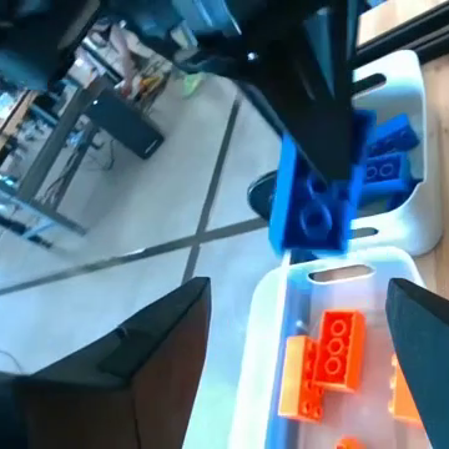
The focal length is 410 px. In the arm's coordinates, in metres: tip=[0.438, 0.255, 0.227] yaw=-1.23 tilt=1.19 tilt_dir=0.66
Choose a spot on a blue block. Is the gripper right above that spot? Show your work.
Blue block: at (314, 206)
Where the gripper would land: right of the picture
Offset right in the picture ≈ -0.007 m
Offset up in the picture ≈ 0.057 m
Picture right, in the arm's axes = (cos(yaw), sin(yaw)) = (cos(-1.23), sin(-1.23)) = (0.334, -0.942)
Picture up, in the arm's axes = (-sin(yaw), cos(yaw)) = (0.942, 0.334)
Move = offset right × picture right + offset up × picture up = -0.007 × (0.334, -0.942) + 0.057 × (0.942, 0.334) = (0.051, 0.026) m
Goal = tip + move = (0.438, 0.255) + (0.051, 0.026) = (0.489, 0.281) m
Length of the move = √(0.051² + 0.026²) = 0.057 m
Lined up (within 0.02 m)? 0.057 ≥ 0.02, so no
